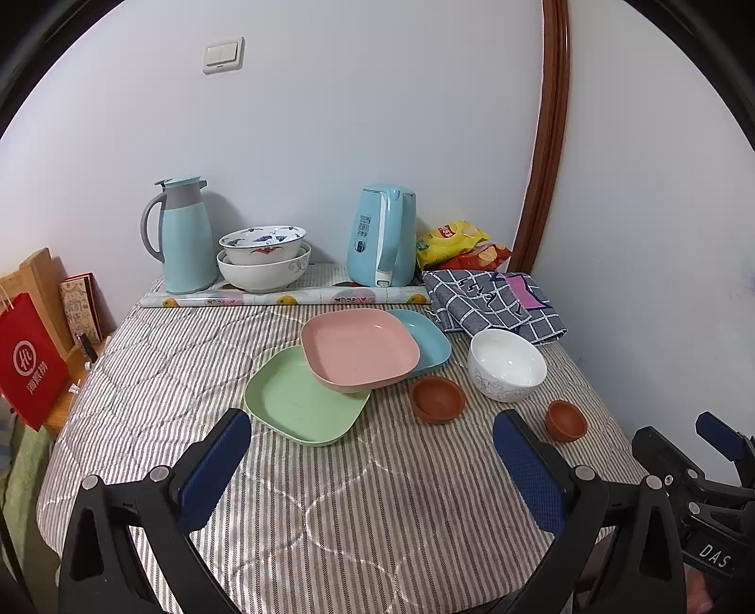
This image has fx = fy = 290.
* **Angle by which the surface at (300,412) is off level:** 4 deg
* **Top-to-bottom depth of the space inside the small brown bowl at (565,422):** 1.9 centimeters
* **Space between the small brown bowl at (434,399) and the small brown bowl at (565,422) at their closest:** 12.1 centimeters
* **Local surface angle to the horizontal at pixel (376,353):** 11 deg
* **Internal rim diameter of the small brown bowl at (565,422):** 6.4 centimeters
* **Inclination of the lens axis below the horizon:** 32 deg
